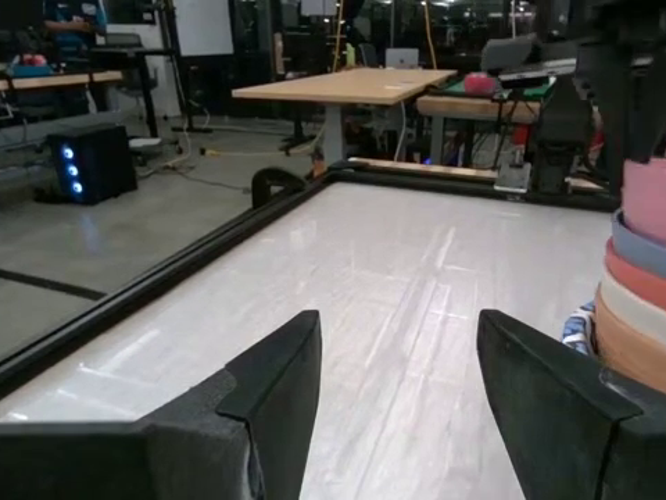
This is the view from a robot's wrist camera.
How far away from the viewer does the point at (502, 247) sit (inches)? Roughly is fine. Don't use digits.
twenty-two inches

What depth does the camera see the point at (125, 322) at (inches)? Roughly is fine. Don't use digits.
seventeen inches

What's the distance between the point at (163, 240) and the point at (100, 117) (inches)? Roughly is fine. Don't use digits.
forty-seven inches

